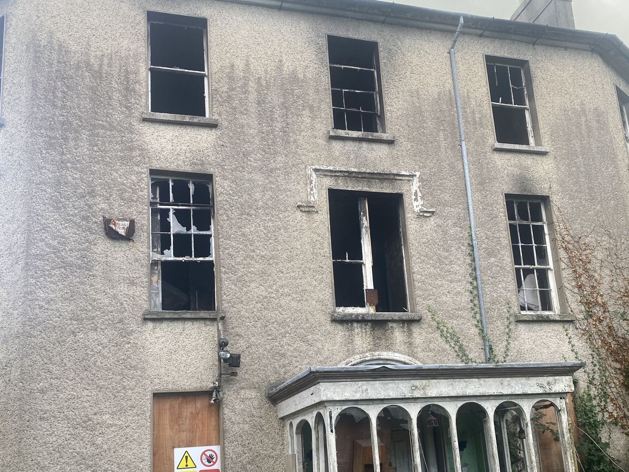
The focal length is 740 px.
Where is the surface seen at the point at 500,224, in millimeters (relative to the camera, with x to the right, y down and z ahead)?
(3276, -203, 13062)

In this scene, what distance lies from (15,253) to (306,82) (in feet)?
18.0

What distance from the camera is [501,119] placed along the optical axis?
15.5 m

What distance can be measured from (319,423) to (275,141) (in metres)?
4.71

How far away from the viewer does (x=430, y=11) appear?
1359cm

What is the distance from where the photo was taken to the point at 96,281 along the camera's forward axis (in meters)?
10.5

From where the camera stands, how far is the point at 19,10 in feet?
37.8

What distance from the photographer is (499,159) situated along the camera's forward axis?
44.3 ft

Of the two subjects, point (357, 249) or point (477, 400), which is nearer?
point (477, 400)

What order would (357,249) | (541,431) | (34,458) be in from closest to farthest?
(34,458)
(541,431)
(357,249)

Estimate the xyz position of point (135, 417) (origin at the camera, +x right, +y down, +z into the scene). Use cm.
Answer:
(-244, 247, 1015)

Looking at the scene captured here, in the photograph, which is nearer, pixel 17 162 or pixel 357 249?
pixel 17 162

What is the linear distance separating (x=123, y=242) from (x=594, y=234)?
8450mm

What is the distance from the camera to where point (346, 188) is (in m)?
12.3

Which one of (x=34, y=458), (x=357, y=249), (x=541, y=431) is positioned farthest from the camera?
(x=357, y=249)

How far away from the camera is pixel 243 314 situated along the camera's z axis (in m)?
11.1

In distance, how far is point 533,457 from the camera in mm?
10086

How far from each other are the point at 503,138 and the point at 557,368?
648 centimetres

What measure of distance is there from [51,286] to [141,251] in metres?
1.34

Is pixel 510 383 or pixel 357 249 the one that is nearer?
pixel 510 383

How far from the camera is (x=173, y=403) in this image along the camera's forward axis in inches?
413

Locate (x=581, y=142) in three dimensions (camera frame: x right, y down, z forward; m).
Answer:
(5.12, -1.79, 14.28)

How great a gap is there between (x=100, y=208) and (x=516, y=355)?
7068 millimetres
